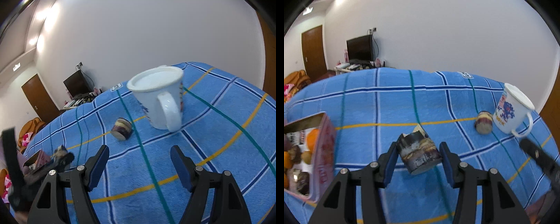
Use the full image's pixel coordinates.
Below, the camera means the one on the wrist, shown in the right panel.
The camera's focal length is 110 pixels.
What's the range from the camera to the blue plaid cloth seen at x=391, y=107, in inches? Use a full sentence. The distance from the camera to the blue plaid cloth seen at x=391, y=107 is 8.0 in.
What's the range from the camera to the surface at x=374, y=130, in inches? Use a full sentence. The distance from the camera to the surface at x=374, y=130 is 6.7 in.
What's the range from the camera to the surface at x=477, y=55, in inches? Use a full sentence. The distance from the camera to the surface at x=477, y=55 is 31.0 in.
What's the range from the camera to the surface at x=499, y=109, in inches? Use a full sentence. The distance from the camera to the surface at x=499, y=109 is 7.8 in.
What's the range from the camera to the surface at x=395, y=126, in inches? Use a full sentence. The distance from the camera to the surface at x=395, y=126 is 7.2 in.
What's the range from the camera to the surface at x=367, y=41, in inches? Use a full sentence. The distance from the camera to the surface at x=367, y=41 is 42.9 in.
